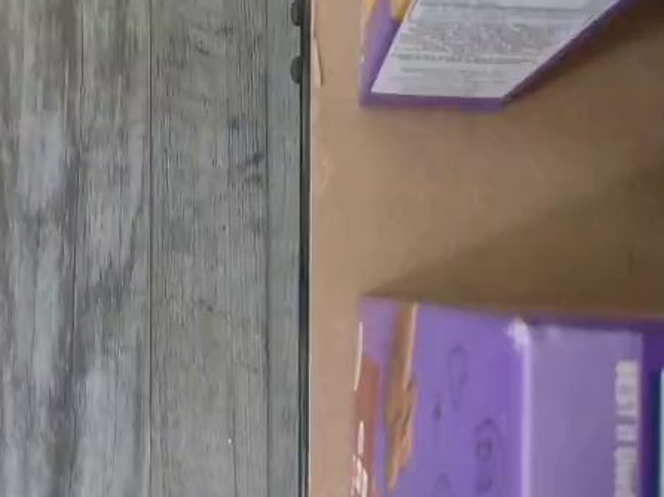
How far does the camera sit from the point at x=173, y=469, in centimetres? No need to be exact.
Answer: 36 centimetres
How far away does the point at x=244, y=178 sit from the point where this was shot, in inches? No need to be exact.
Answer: 14 inches
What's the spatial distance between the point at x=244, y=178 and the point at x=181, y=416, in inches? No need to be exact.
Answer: 4 inches
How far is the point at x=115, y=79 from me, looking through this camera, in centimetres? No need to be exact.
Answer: 36 centimetres
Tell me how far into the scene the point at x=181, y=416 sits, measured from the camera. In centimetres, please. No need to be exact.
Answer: 36 centimetres
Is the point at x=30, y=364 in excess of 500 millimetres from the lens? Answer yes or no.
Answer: no
